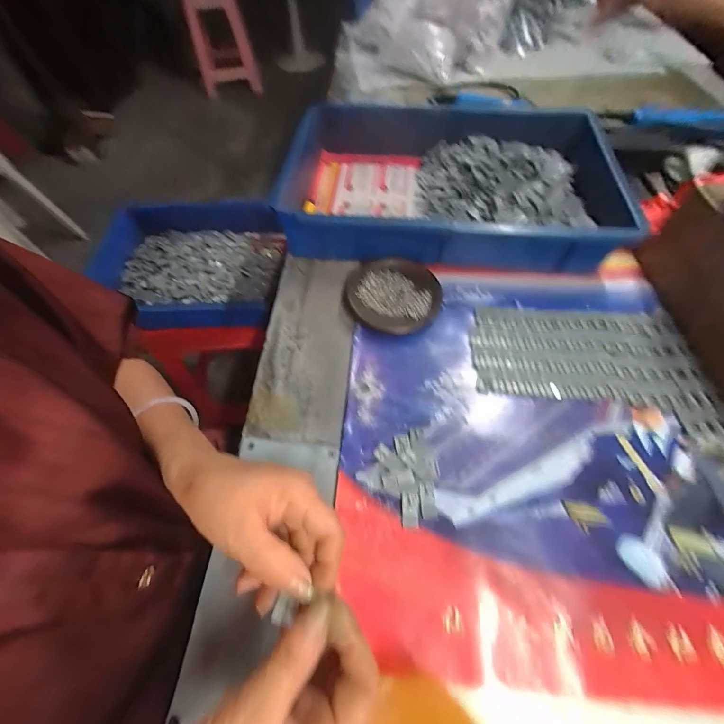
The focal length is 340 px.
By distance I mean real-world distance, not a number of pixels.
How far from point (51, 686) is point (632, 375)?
1.641 feet

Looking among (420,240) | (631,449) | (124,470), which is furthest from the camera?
(420,240)

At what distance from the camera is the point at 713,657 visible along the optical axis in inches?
9.47

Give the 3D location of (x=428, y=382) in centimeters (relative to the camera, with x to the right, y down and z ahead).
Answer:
(7.0, 2.1, 35.8)

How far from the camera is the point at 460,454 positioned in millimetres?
319

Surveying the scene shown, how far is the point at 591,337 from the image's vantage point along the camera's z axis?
1.245ft

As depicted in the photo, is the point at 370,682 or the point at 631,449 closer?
the point at 370,682

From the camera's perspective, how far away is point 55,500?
0.18 meters

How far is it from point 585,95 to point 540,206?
44.0 cm

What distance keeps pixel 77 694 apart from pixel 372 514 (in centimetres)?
20.1

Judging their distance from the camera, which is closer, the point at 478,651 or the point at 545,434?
the point at 478,651

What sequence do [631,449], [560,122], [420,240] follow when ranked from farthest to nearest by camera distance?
[560,122]
[420,240]
[631,449]

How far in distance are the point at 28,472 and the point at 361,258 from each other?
37.8 centimetres

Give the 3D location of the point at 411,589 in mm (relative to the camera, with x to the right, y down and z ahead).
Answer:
(39, 179, 265)

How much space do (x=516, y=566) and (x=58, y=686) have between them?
29.8 cm

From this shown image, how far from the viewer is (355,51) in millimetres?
850

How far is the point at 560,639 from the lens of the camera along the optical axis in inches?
9.85

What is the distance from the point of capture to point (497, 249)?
0.39 m

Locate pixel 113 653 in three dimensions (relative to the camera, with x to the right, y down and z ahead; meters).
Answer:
(-0.147, 0.173, 0.200)

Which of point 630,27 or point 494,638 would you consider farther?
point 630,27

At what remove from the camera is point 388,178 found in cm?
55.3

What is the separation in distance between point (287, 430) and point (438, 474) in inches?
5.90

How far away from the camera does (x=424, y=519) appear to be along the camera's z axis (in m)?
0.29
